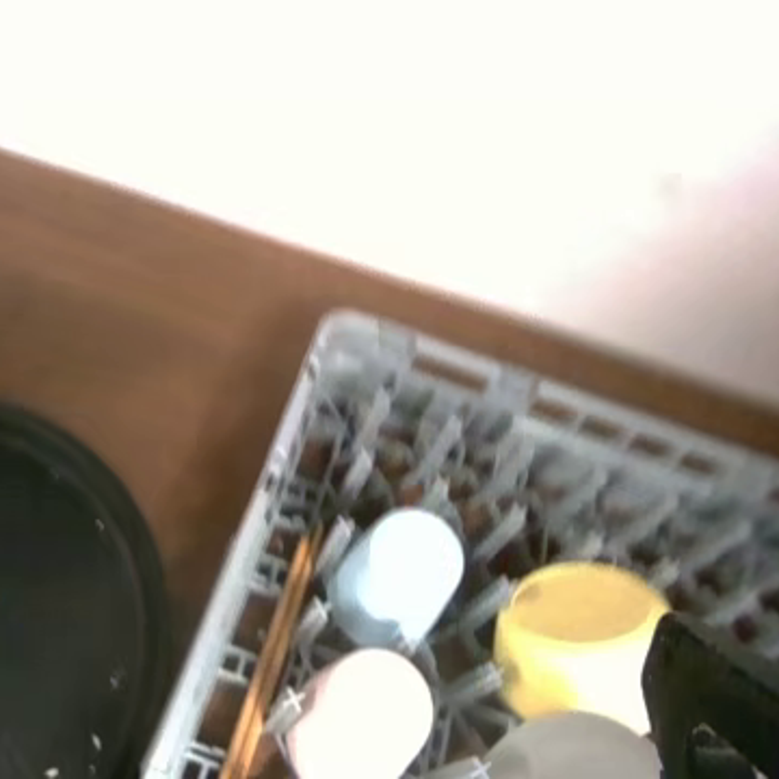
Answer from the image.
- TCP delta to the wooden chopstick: Left 3 cm, down 30 cm and forward 23 cm
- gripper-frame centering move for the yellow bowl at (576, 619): Right 16 cm and down 22 cm
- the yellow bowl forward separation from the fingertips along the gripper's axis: 25 cm
